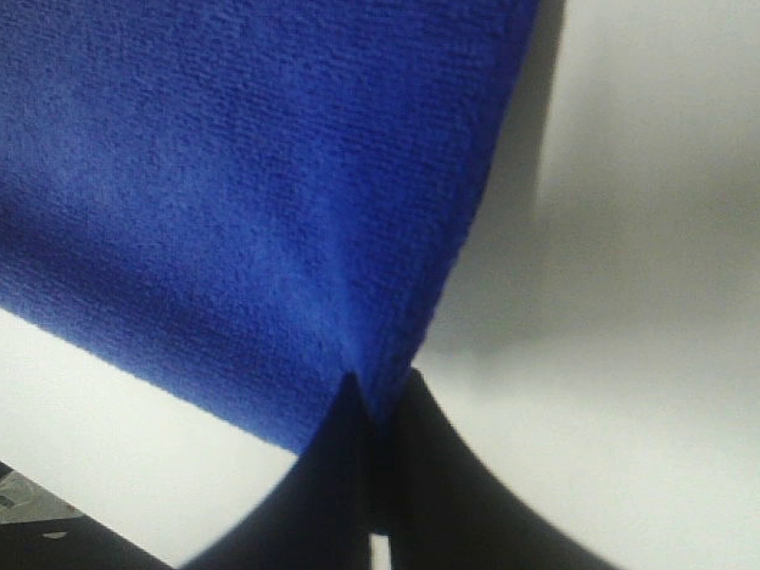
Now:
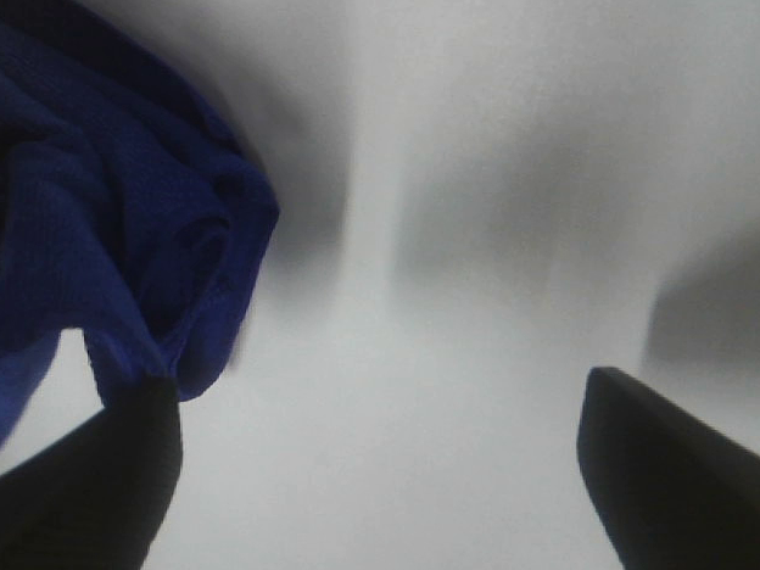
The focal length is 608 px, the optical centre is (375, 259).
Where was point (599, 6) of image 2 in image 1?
out of view
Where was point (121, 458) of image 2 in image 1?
on the gripper
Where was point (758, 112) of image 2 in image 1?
out of view
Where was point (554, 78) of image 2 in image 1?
out of view
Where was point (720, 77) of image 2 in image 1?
out of view
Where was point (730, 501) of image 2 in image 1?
on the gripper
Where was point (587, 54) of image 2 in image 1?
out of view
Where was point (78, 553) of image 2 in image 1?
on the gripper
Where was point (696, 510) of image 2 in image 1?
on the gripper
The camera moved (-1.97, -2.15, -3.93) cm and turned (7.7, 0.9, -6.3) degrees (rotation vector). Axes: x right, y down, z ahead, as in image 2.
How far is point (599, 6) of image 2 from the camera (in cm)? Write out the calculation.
Match in image 1: out of view, so can't triangulate
Estimated depth ≈ 11.0 cm
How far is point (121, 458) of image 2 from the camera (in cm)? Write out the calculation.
Match in image 1: it moves with the camera, so can't triangulate
Estimated depth ≈ 9.5 cm
